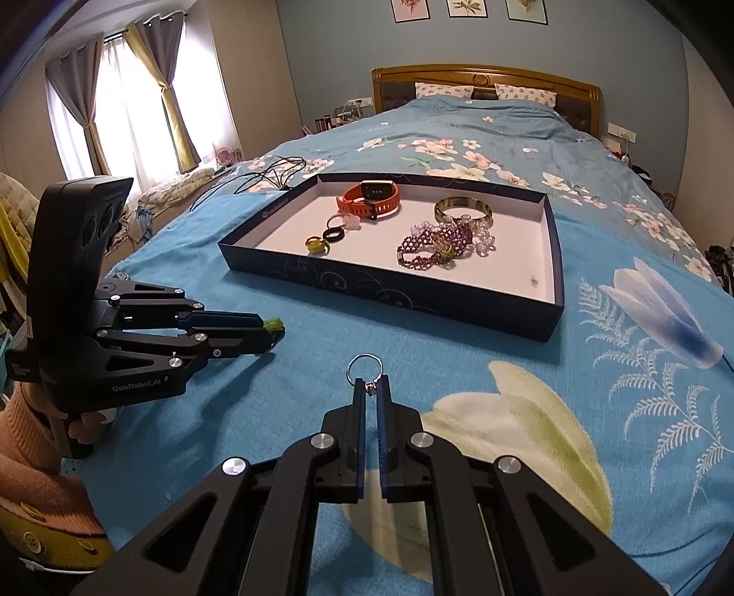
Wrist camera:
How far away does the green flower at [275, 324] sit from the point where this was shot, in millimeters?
187 millimeters.

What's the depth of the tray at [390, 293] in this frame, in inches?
7.4 inches.

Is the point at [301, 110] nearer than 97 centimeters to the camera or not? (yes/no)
No.

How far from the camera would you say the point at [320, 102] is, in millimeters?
2142 millimeters.

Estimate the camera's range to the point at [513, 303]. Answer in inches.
5.8 inches.

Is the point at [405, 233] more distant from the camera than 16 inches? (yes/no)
No.

